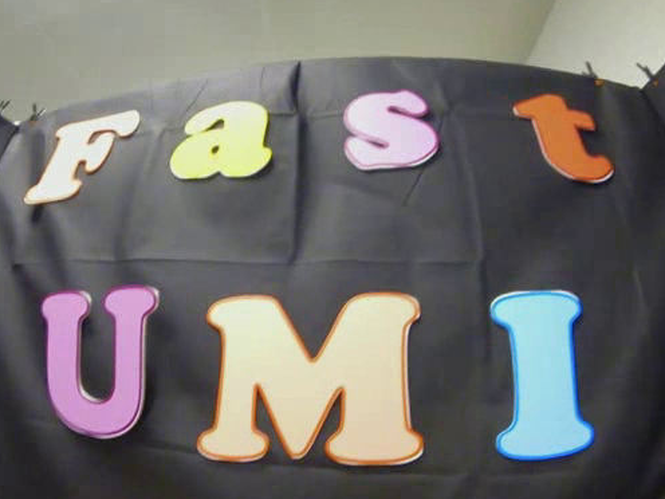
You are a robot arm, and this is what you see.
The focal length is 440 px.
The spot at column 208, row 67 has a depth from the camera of 232.5 cm.
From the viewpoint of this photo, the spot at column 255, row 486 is 54.1 cm away.
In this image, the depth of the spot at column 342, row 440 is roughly 57.2 cm.
